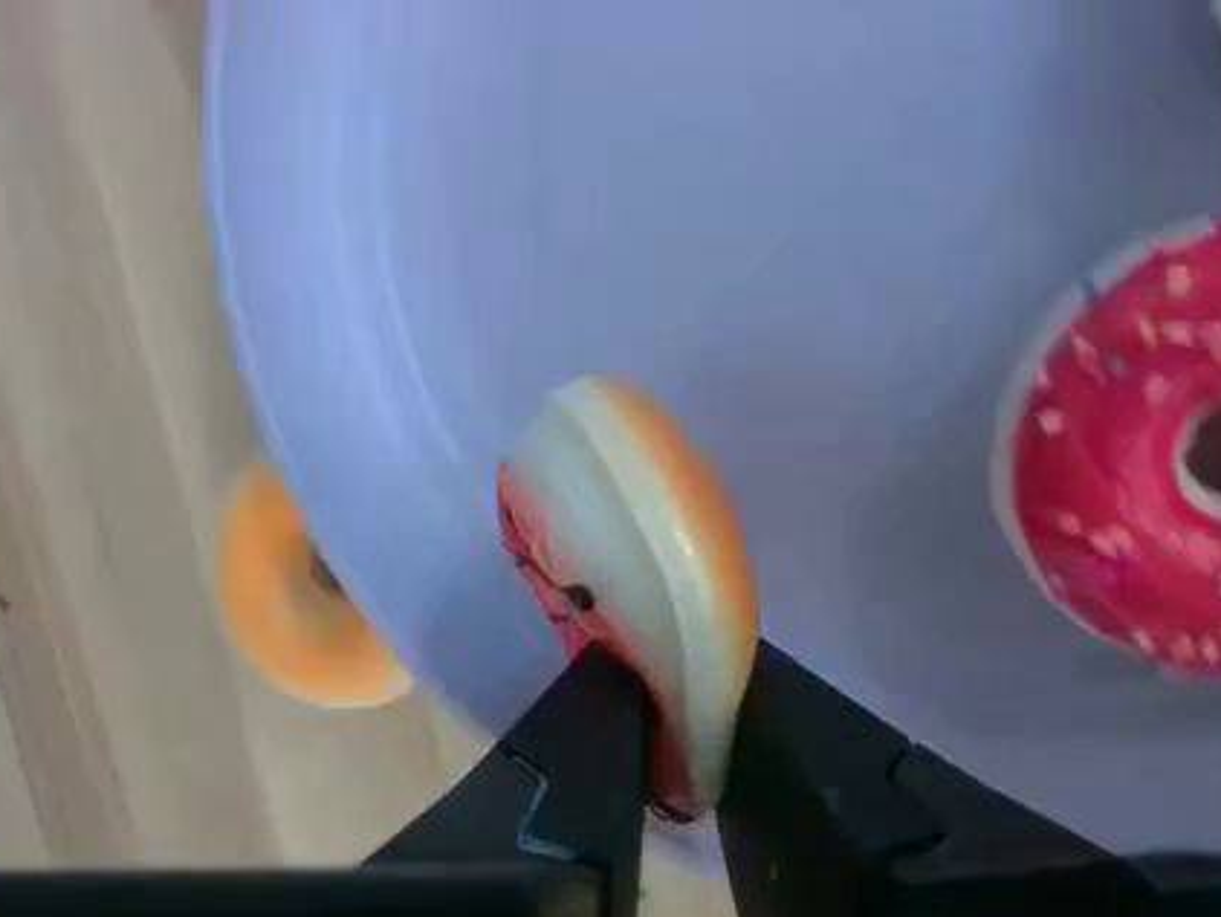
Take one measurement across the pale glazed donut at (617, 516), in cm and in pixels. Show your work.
Physical size ~ 3.7 cm
Opposite edges: (546, 403), (733, 719)
Size in pixels = sqrt((733 - 546)**2 + (719 - 403)**2) = 367 px
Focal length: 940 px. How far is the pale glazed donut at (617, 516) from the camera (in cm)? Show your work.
Depth = focal length * physical size / size in pixels = 940 * 3.7 / 367 = 9.5 cm
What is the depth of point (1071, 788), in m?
0.113
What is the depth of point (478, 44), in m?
0.140
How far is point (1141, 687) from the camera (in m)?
0.112
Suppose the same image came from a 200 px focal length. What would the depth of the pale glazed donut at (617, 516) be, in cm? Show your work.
Depth = focal length * physical size / size in pixels = 200 * 3.7 / 367 = 2.0 cm
